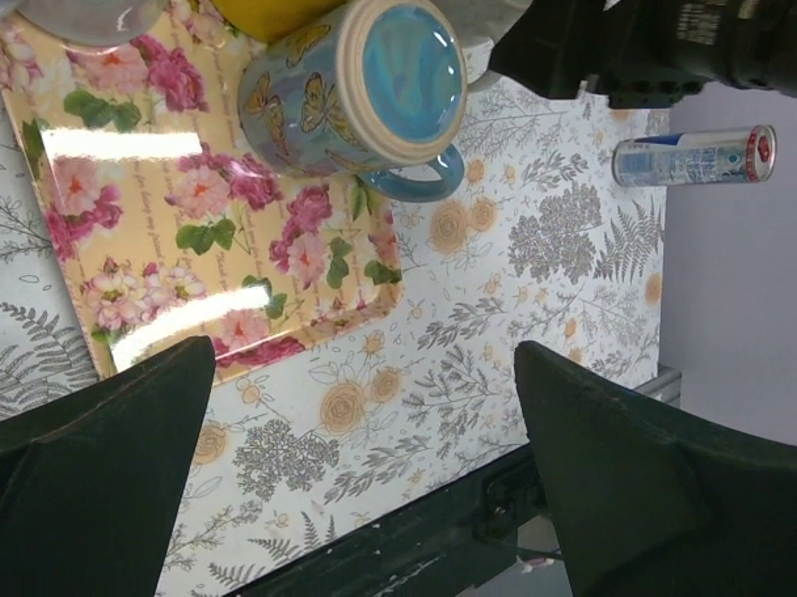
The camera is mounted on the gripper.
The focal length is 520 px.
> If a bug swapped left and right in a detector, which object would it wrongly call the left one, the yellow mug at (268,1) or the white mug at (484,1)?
the white mug
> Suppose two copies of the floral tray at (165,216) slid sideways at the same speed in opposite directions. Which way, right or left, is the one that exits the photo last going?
right
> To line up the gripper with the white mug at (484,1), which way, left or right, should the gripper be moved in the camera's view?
right
